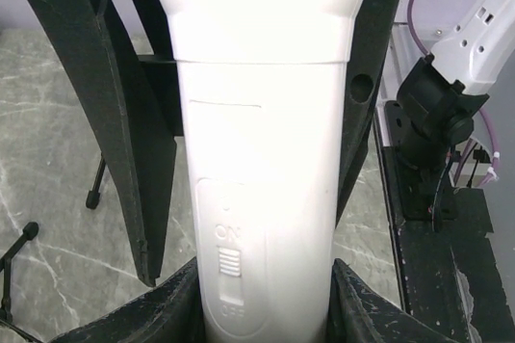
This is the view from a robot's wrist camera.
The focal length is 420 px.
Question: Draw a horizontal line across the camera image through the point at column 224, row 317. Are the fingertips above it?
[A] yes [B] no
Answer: A

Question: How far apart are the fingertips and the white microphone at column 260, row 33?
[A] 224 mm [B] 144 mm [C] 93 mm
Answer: C

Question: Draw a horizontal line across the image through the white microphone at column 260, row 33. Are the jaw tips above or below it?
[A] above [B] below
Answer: B

